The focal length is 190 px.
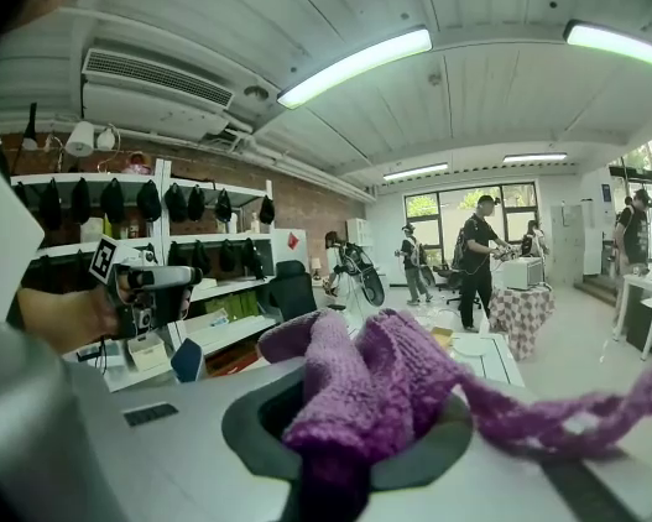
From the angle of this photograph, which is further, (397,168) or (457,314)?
(397,168)

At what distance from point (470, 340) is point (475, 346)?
0.185 feet

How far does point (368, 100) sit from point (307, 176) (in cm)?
168.5

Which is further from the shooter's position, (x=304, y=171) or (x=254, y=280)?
(x=304, y=171)

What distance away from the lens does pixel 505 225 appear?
3842 mm

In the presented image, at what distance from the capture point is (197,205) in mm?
1395

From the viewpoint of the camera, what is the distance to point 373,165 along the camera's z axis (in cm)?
346.1

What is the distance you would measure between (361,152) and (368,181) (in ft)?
5.778

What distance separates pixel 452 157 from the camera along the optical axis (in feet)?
11.136

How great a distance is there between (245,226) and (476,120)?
3900 millimetres

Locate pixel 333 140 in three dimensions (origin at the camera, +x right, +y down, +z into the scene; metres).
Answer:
(0.087, -2.047, 2.877)

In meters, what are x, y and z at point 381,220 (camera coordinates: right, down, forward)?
(1.760, -1.290, 5.743)

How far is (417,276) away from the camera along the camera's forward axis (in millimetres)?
3700

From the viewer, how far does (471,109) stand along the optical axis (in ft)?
5.768

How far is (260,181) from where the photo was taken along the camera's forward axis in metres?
2.814

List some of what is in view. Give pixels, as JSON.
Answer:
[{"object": "cloth", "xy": [371, 380]}]

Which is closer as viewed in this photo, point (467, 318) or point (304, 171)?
point (467, 318)

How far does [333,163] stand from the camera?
3832 millimetres
